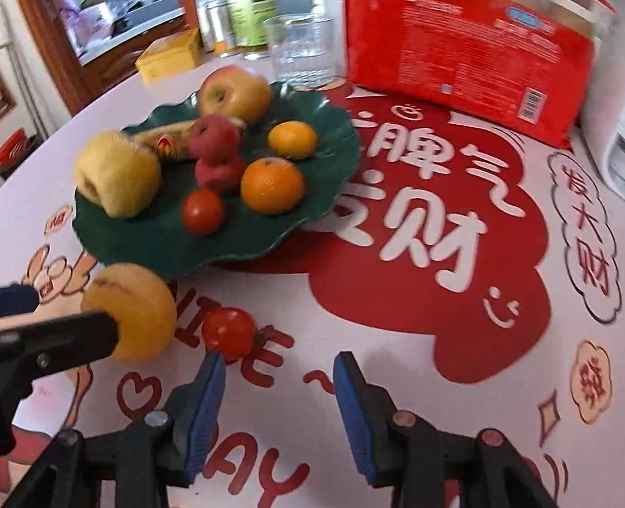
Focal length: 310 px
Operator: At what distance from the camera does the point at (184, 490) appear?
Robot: 110 millimeters
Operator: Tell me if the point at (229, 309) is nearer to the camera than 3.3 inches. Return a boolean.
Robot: false
